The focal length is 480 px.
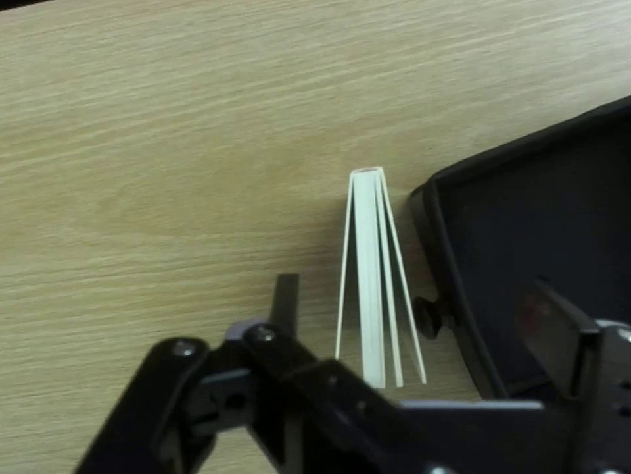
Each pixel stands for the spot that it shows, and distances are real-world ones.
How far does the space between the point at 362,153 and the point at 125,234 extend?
6.28 inches

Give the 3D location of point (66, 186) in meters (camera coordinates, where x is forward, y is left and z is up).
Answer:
(0.315, 0.160, 0.032)

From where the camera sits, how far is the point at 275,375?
10.2cm

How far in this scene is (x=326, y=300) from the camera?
30.0cm

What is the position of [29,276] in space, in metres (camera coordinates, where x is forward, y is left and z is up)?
(0.318, 0.186, -0.026)

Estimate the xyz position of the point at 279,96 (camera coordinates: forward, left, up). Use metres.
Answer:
(0.301, 0.023, 0.087)

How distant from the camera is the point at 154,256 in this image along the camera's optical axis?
0.310m

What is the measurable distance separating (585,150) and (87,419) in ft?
1.153

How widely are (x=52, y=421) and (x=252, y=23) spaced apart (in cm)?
28.7

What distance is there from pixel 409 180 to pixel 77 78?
0.726ft

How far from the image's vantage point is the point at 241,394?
11.5 centimetres

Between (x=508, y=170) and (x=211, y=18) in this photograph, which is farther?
(x=211, y=18)

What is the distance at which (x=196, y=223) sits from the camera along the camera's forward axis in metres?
0.307

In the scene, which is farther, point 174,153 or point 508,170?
point 174,153

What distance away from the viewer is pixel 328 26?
29.7 centimetres

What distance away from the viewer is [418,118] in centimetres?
29.3

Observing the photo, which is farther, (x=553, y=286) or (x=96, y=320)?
(x=96, y=320)

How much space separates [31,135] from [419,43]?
0.833 ft

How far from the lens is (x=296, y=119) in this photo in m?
0.300

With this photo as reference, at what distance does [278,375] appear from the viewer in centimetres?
10.1
